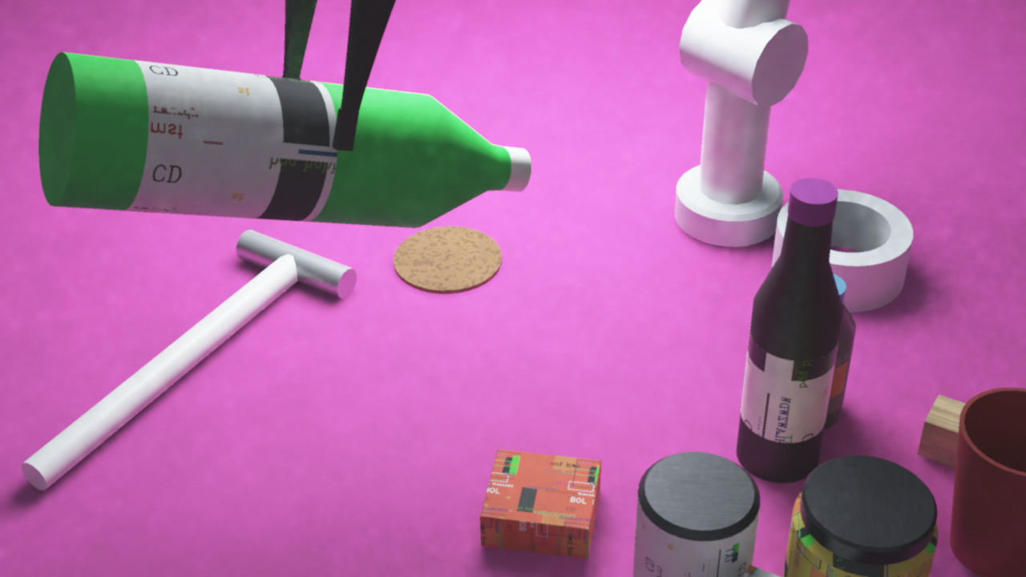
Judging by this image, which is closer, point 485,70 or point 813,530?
point 813,530

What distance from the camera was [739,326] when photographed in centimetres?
114.6

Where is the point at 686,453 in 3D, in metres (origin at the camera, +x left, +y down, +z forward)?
(-0.108, 0.103, 0.874)

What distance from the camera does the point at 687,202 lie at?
1.23 metres

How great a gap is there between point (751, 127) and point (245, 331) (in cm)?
45.4

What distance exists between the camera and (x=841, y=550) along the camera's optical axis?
82.7 centimetres

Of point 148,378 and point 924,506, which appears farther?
point 148,378

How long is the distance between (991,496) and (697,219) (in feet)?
1.36

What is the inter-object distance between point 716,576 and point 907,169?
0.62 metres

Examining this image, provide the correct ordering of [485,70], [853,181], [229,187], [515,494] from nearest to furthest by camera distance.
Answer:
[229,187] → [515,494] → [853,181] → [485,70]

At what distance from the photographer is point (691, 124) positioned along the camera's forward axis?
1.40m

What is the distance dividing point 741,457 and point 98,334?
0.53 m

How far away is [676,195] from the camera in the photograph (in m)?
1.26

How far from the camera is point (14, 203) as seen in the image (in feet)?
4.28

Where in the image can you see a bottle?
(793,344)

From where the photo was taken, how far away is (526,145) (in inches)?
54.04

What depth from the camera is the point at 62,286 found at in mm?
1202

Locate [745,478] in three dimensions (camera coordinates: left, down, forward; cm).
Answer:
(-14.2, 11.6, 85.6)
